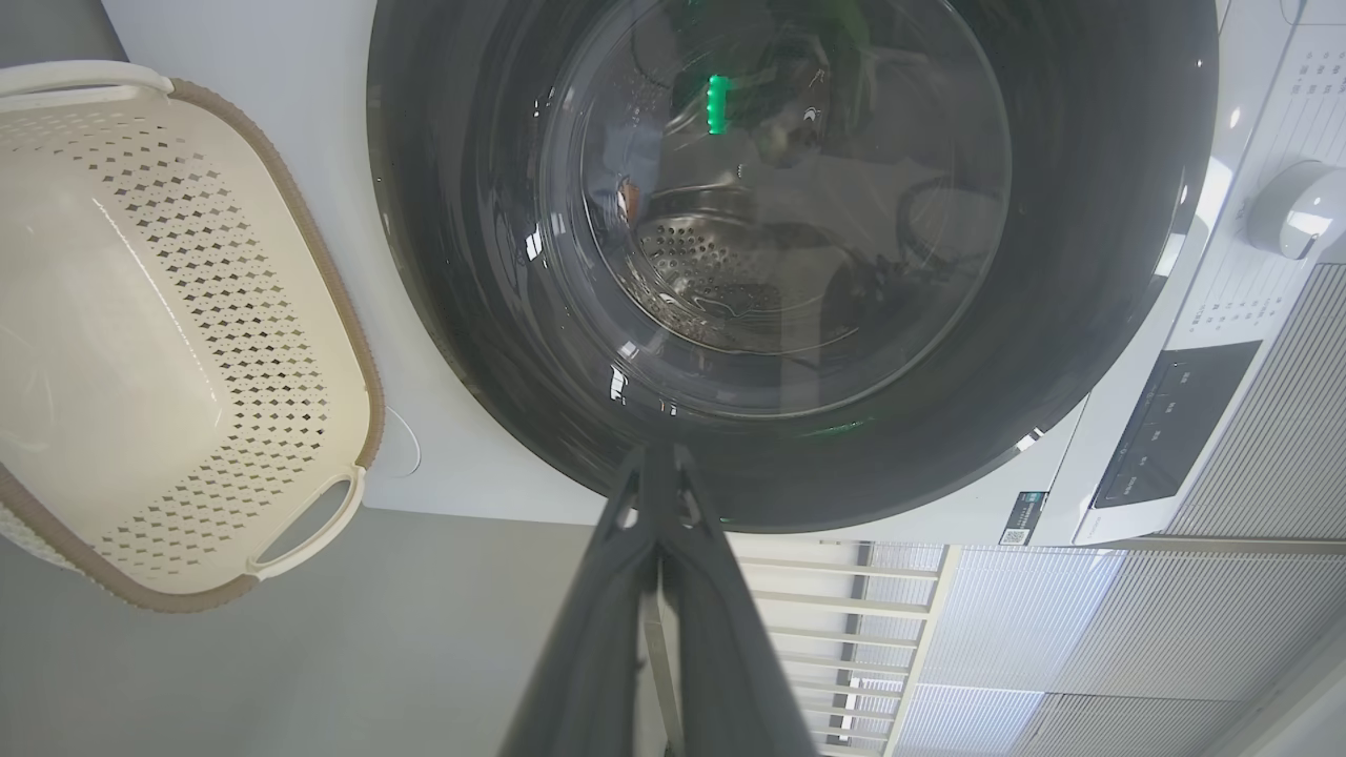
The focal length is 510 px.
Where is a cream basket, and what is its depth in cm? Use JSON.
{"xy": [194, 403], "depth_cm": 39.7}
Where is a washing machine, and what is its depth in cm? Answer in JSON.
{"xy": [895, 245], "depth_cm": 32.8}
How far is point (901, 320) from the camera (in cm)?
33.8
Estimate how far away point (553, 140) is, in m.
0.322
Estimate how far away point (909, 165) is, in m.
0.308
